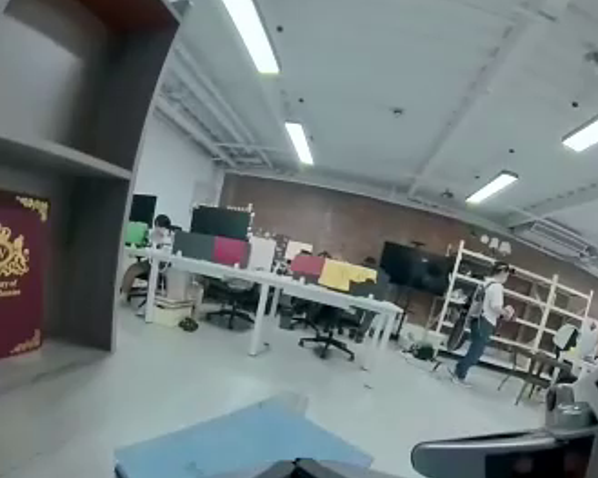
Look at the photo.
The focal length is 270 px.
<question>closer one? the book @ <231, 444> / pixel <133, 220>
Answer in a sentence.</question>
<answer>Looking at the book @ <231, 444> and pixel <133, 220>, what sits nearer the lens is the book @ <231, 444>.</answer>
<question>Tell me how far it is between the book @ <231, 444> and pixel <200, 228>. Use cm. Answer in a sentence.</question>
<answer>The book @ <231, 444> and pixel <200, 228> are 256.1 cm apart.</answer>
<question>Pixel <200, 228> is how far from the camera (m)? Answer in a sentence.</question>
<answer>From where the picture was taken, pixel <200, 228> is about 2.594 m away.</answer>
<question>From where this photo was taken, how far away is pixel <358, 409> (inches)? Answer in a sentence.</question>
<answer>The estimated depth of pixel <358, 409> from the camera is 67.8 in.</answer>
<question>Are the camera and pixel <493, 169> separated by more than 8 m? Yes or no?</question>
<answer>no</answer>
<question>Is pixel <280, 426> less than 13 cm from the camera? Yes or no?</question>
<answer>no</answer>
